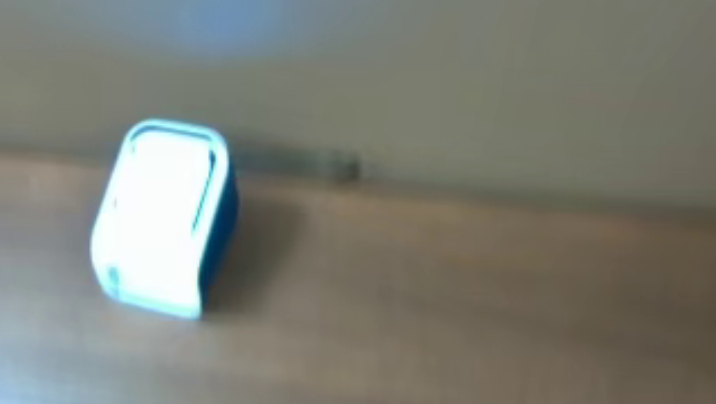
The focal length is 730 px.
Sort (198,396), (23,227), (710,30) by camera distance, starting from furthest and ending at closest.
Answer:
(23,227)
(198,396)
(710,30)

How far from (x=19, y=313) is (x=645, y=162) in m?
0.511

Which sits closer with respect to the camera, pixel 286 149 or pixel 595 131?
pixel 595 131

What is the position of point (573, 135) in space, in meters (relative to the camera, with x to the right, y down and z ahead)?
(0.163, -0.051, 0.563)

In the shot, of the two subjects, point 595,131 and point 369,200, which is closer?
point 595,131

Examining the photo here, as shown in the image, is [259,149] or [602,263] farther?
[259,149]

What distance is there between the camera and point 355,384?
0.531 m

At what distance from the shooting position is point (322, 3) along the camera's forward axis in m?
0.496

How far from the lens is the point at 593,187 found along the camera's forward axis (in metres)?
0.607

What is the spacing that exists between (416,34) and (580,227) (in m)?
0.220

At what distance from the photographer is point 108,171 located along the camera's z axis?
66.2 centimetres

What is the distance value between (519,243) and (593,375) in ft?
0.392

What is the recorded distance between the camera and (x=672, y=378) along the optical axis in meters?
0.528

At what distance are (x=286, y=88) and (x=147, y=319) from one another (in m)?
0.213

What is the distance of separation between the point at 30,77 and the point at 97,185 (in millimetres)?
113

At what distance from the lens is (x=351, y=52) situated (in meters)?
0.529

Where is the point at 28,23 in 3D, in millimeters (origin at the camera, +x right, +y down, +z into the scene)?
(-261, -141, 554)

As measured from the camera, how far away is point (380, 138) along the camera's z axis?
1.961 feet

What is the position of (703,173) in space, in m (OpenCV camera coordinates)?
(0.264, -0.022, 0.575)

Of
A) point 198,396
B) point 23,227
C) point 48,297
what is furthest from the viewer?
point 23,227

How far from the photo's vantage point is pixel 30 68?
59.5cm

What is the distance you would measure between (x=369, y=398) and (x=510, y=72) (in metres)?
0.253

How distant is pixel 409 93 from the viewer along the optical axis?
0.554 meters
